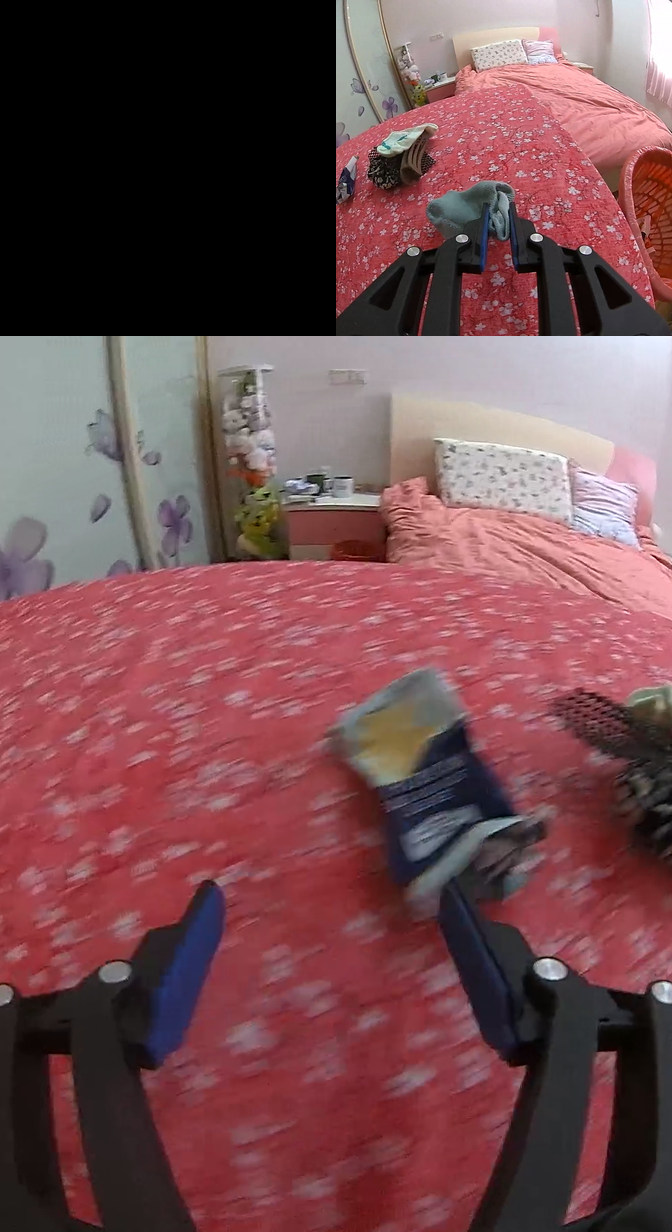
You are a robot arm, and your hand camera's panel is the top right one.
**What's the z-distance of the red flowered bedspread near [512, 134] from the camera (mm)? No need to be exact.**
Looks like 244 millimeters.

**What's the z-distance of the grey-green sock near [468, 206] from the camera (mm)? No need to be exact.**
Looks like 114 millimeters.

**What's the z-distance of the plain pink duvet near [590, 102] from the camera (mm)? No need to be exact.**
Looks like 848 millimeters.

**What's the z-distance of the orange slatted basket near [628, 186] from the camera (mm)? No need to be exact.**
Looks like 158 millimeters.

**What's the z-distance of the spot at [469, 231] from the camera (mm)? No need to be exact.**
Looks like 81 millimeters.

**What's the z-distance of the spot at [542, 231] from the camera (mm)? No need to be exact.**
Looks like 136 millimeters.

